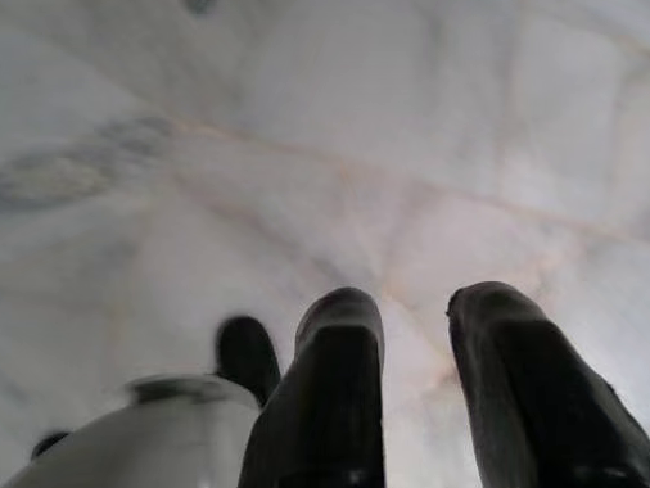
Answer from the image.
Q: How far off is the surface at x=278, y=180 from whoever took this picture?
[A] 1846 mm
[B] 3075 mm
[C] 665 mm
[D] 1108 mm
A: C
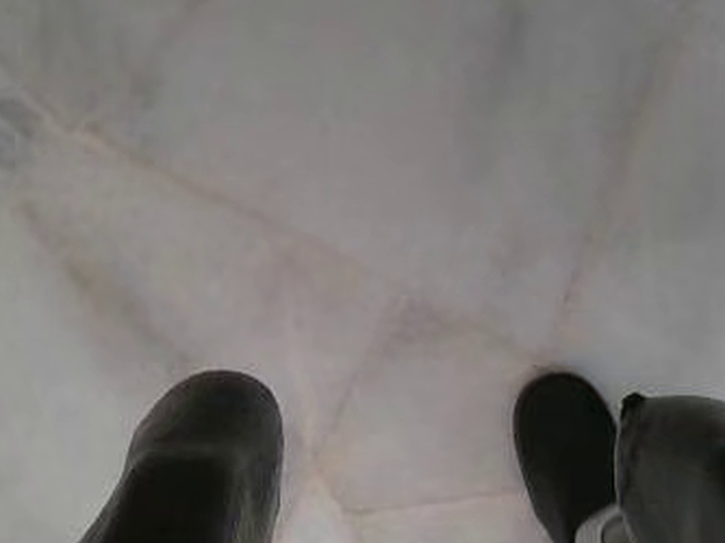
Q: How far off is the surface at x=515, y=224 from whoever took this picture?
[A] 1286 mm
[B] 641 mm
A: B
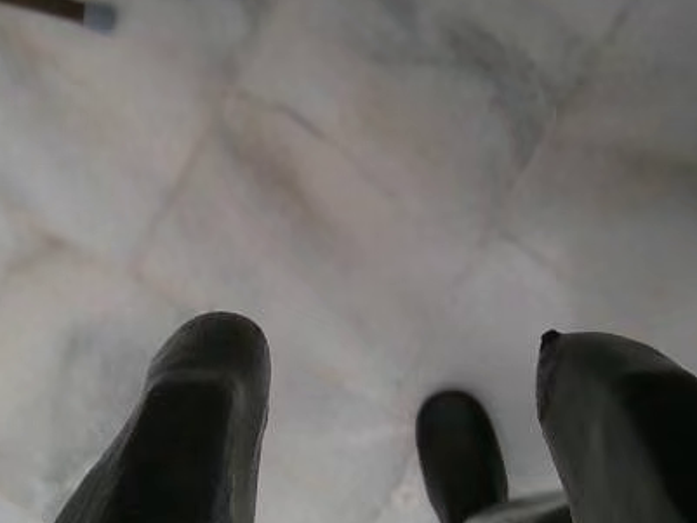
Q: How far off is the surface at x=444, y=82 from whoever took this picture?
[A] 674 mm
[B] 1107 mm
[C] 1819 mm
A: A
